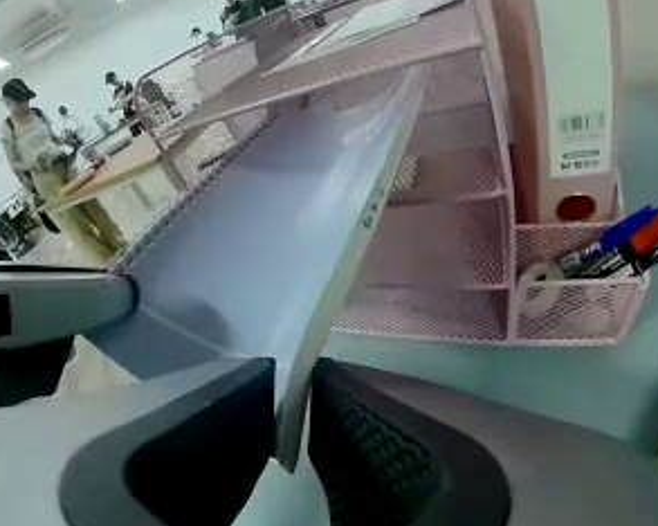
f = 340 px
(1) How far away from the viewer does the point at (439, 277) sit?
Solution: 25 cm
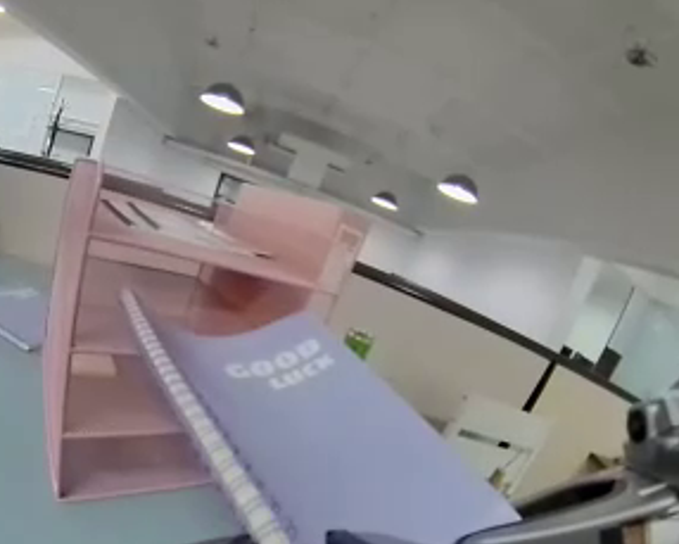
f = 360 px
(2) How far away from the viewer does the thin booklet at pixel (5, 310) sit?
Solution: 46 cm
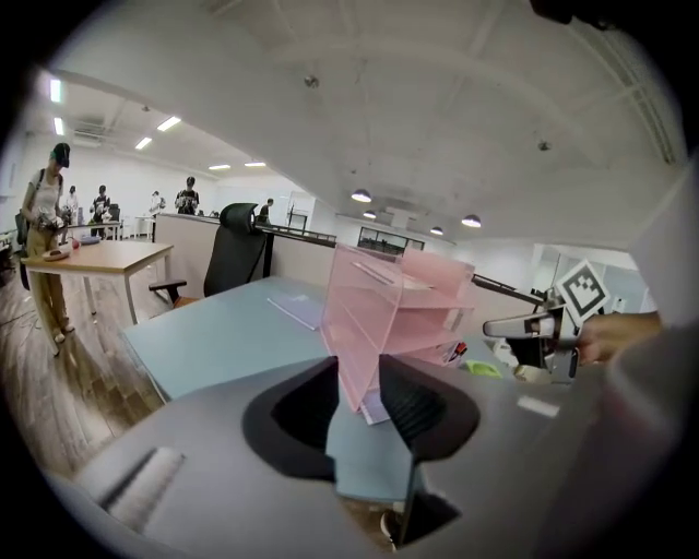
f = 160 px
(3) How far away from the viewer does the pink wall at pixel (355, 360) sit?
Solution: 30 cm
